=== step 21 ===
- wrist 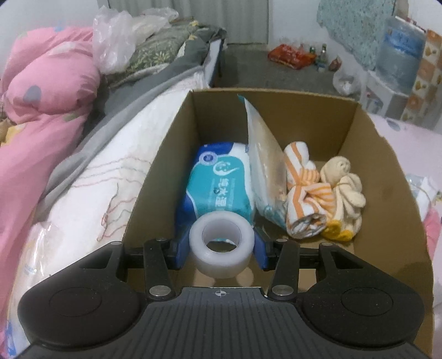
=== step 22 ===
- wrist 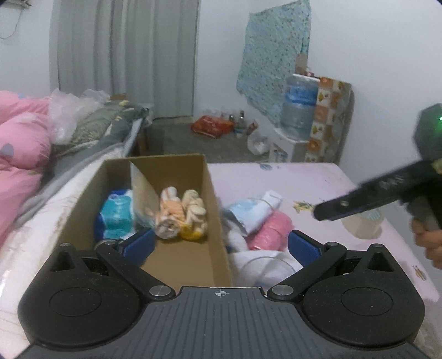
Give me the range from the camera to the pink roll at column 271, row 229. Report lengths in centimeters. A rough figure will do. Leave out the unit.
34
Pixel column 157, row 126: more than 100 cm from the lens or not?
yes
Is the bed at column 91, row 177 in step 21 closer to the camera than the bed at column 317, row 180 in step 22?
yes
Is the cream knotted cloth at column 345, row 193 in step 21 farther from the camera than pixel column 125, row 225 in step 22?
no
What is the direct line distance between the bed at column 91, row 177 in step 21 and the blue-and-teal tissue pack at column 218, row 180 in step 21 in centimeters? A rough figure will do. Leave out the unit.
15
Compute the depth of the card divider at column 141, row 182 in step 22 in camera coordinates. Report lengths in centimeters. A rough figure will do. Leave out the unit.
36
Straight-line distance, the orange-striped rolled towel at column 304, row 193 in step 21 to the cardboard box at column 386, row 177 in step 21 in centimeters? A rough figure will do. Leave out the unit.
9
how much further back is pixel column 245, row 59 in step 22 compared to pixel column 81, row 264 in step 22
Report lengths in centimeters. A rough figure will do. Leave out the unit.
210
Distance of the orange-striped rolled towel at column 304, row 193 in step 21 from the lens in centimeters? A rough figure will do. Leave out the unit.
21
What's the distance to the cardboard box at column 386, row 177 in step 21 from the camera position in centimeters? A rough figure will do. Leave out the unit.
15
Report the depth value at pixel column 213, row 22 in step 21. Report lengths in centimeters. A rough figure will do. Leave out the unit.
196
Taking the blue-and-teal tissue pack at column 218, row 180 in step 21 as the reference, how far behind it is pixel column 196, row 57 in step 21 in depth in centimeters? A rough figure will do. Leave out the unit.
27
